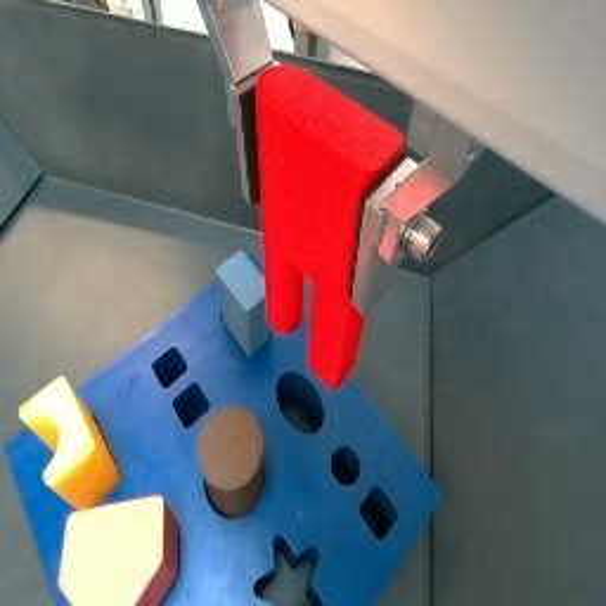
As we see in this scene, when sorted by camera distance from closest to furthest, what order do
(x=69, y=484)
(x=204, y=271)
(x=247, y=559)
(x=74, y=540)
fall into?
(x=74, y=540), (x=69, y=484), (x=247, y=559), (x=204, y=271)

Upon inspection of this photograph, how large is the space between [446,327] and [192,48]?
1.059 feet

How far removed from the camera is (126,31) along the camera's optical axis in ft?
1.152

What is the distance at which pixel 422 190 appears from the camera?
0.101 meters

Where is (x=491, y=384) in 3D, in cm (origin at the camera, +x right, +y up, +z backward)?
(16.8, -5.3, -31.6)

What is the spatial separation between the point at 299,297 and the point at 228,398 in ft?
0.444

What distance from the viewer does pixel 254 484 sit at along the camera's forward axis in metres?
0.231

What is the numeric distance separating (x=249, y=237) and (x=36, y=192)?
268mm

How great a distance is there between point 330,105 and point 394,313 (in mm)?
304

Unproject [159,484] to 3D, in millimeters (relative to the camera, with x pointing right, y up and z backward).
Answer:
(-97, -97, -261)

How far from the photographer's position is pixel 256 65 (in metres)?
0.130

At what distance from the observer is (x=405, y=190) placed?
0.334ft

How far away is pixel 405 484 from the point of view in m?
0.272

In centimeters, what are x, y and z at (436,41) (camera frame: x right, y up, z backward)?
(2.6, 3.7, -6.9)

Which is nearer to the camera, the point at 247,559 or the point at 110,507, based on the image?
the point at 110,507

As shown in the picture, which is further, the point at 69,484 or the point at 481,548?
the point at 481,548

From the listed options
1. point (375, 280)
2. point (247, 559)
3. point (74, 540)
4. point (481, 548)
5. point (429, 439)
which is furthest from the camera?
point (429, 439)

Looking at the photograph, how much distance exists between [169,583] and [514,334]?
0.997 feet

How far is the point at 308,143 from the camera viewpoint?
0.115 metres

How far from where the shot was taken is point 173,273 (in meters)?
0.406

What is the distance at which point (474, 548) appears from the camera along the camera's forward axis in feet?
0.887

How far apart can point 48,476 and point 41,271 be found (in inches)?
9.86

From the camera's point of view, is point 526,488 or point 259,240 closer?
point 526,488
